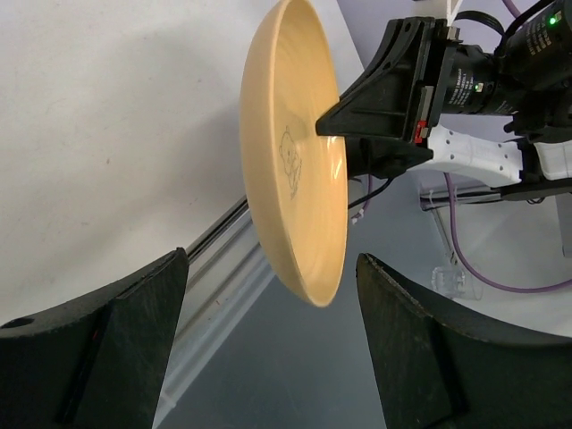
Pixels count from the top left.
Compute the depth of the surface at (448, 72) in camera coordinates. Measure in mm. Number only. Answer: 281
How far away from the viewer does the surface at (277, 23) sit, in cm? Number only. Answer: 16.2
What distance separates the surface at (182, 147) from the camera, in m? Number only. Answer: 0.366
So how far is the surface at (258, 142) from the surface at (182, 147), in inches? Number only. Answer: 9.3
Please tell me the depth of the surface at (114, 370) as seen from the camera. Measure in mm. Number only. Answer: 88
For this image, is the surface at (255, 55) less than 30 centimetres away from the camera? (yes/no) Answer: yes
